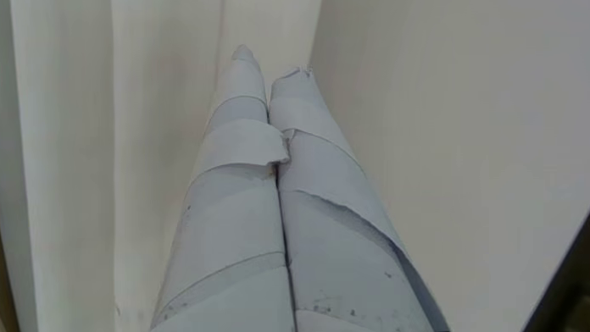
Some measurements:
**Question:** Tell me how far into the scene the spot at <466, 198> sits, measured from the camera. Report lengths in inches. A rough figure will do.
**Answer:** 17

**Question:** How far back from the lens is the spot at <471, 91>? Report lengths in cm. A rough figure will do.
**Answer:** 38

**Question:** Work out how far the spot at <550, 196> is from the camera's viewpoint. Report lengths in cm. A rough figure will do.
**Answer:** 40

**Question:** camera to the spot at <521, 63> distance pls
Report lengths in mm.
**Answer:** 371

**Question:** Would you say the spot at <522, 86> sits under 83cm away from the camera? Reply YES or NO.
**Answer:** YES

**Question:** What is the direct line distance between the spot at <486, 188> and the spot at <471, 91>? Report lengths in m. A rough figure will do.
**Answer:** 0.07

